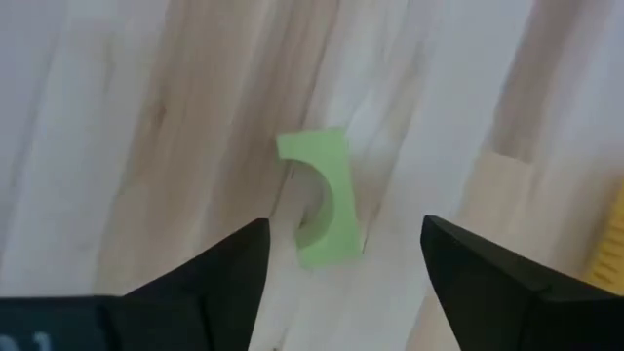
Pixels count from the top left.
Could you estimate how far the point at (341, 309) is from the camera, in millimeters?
approx. 182 millimeters
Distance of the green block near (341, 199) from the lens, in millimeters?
approx. 143 millimeters
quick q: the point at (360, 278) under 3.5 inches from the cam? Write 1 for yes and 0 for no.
0
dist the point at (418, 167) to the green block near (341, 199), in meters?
approx. 0.061 meters
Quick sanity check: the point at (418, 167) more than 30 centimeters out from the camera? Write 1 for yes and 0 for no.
0
